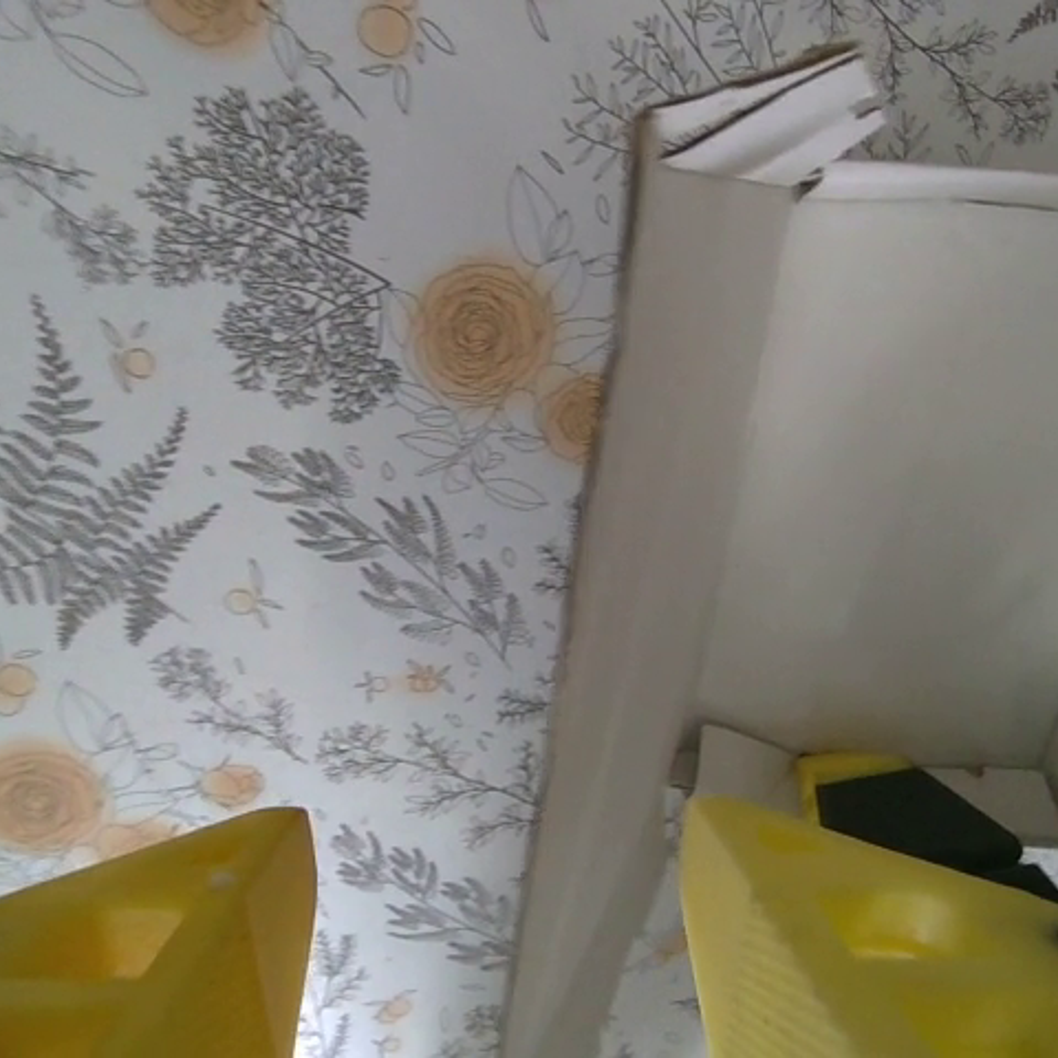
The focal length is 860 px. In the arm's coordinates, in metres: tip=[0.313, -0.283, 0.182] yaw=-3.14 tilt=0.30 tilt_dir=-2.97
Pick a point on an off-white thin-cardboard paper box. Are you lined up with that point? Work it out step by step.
Off-white thin-cardboard paper box: at (845, 336)
Spot straight below the gripper: (322, 435)
Gap right in the picture ≈ 0.162 m
Gap up in the picture ≈ 0.019 m
Picture right, in the arm's axes = (cos(yaw), sin(yaw)) = (cos(-3.14), sin(-3.14)) = (-1.000, -0.002)
Picture up, in the arm's axes = (-sin(yaw), cos(yaw)) = (0.002, -1.000)
Move = gap right × picture right + gap up × picture up = 0.162 × (-1.000, -0.002) + 0.019 × (0.002, -1.000) = (-0.162, -0.019) m
Goal = tip + move = (0.313, -0.283) + (-0.162, -0.019) = (0.151, -0.302) m
Length of the move = √((-0.162)² + (-0.019)²) = 0.163 m
Lined up (within 0.02 m)? 0.163 ≥ 0.02, so no
